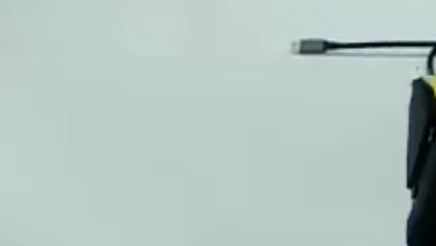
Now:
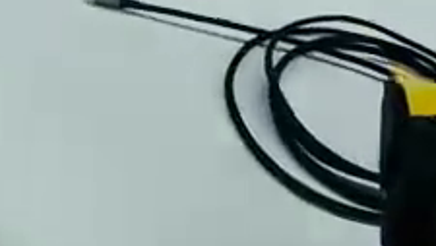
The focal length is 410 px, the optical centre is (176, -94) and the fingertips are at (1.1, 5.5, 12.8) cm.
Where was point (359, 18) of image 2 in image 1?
out of view
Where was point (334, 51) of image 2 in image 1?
out of view
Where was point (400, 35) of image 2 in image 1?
out of view
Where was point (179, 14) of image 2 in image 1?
[373, 45]
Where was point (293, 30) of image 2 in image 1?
out of view
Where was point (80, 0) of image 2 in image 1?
[286, 52]
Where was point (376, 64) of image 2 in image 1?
out of view
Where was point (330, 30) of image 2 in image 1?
out of view
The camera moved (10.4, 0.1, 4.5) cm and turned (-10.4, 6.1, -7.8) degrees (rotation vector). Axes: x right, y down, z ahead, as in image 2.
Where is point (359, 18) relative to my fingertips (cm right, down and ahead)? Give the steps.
Match in image 1: out of view, so can't triangulate
Estimated depth ≈ 27.1 cm
Right of the camera ≈ 13.4 cm
Down from the camera ≈ 8.2 cm
From the fingertips = (right, down, depth) − fingertips = (13.4, 8.2, 27.1) − (1.1, 5.5, 12.8) = (12.3, 2.7, 14.3) cm
Between the fingers? no
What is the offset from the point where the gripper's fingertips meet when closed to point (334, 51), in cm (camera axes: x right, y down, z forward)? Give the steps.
Match in image 1: out of view, so can't triangulate
Estimated depth ≈ 23.2 cm
Right of the camera ≈ 9.9 cm
Down from the camera ≈ 9.1 cm
From the fingertips = (right, down, depth) − fingertips = (9.9, 9.1, 23.2) − (1.1, 5.5, 12.8) = (8.8, 3.6, 10.4) cm
Between the fingers? no
